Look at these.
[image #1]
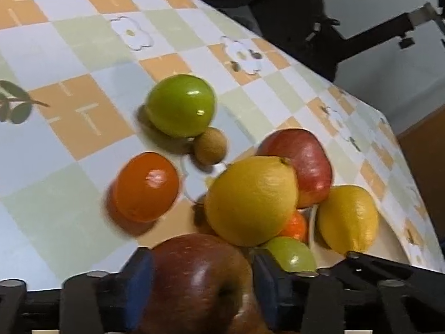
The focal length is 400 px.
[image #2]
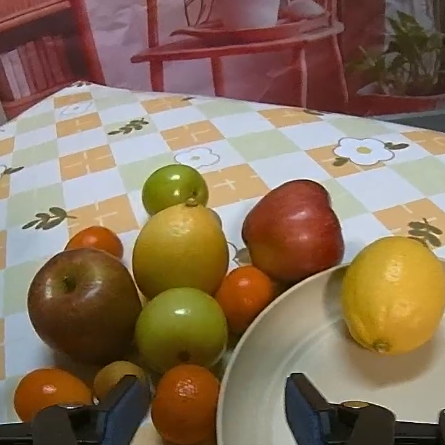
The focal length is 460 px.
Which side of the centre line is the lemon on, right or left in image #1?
Right
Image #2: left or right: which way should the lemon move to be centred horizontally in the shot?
Left
